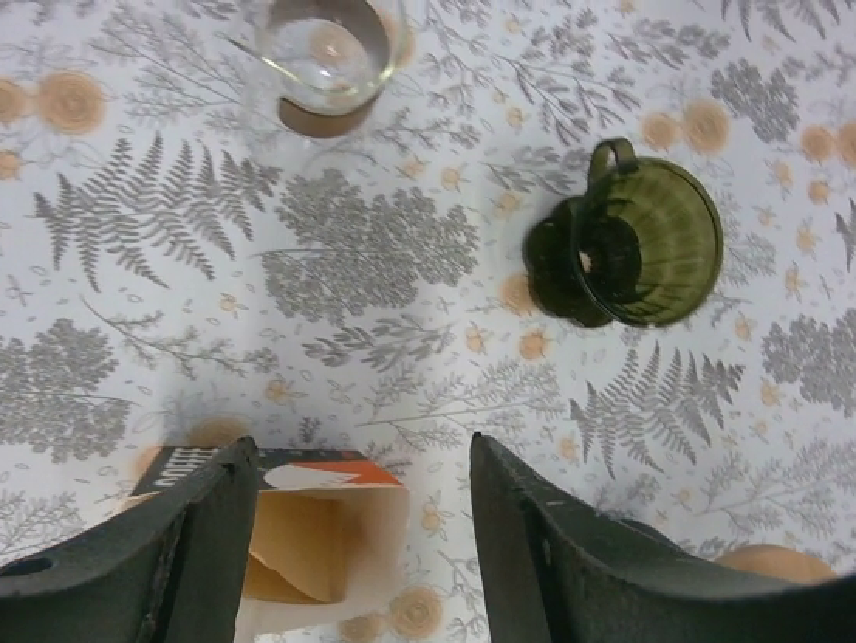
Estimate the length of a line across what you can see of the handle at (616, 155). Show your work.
Actual size: about 2.6 cm
Edges: (591, 164), (632, 151)
Size in pixels = sqrt((632 - 591)^2 + (164 - 151)^2) = 43 px
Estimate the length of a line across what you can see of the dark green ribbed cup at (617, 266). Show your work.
Actual size: about 11.9 cm
Edges: (575, 320), (689, 174)
Size in pixels = sqrt((689 - 575)^2 + (320 - 174)^2) = 185 px
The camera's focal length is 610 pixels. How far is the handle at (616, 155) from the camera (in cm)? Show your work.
Depth = focal length * actual size / size in pixels = 610 * 2.6 / 43 = 36.9 cm
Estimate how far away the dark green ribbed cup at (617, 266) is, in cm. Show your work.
Depth = focal length * actual size / size in pixels = 610 * 11.9 / 185 = 39.2 cm
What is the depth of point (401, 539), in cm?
30.1
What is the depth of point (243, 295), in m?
0.41
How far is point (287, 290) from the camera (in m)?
0.41
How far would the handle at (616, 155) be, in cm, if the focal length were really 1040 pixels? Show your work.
Depth = focal length * actual size / size in pixels = 1040 * 2.6 / 43 = 62.9 cm
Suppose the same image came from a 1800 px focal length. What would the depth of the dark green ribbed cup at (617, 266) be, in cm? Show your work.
Depth = focal length * actual size / size in pixels = 1800 * 11.9 / 185 = 115.8 cm
